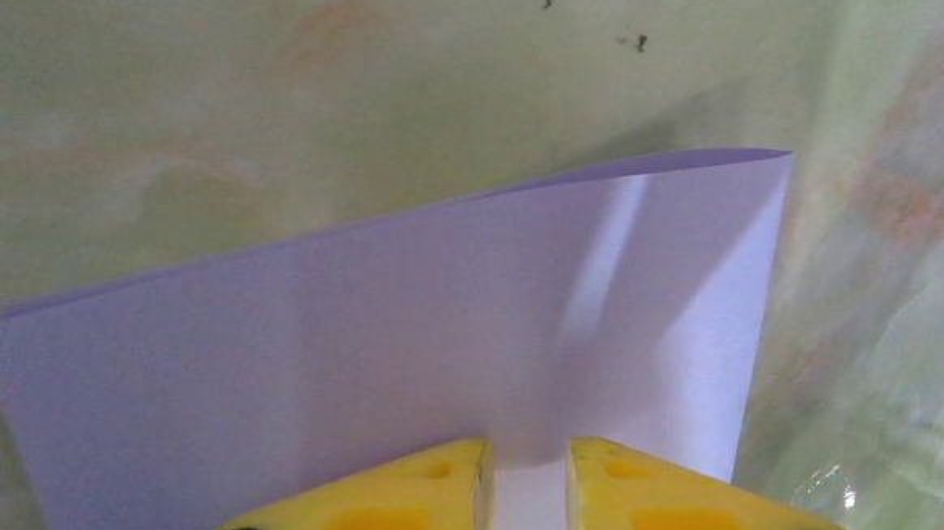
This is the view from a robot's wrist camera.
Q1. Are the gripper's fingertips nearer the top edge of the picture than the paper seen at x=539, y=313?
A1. no

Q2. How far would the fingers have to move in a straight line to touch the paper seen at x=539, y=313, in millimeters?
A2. 21 mm

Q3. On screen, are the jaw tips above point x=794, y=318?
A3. no

